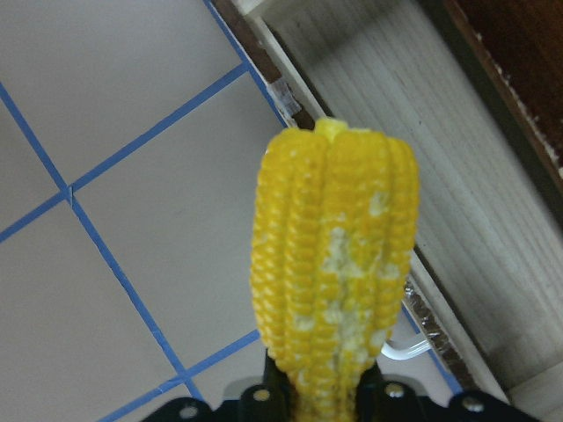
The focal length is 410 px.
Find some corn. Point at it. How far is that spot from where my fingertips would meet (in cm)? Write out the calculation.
Where the fingertips would meet: pixel (315, 358), depth ≈ 16.0 cm
Corn: pixel (337, 192), depth ≈ 11.3 cm
Ahead = object depth - fingertip depth = 11.3 - 16.0 = -4.7 cm
Right of the fingertips ≈ 0.2 cm
Down from the fingertips ≈ -6.3 cm
Total distance = √(ahead² + right² + down²) = √((-4.7)² + 0.2² + (-6.3)²) = 7.9 cm
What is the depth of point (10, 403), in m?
0.471
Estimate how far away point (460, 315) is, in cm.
29.0
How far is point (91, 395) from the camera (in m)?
0.460
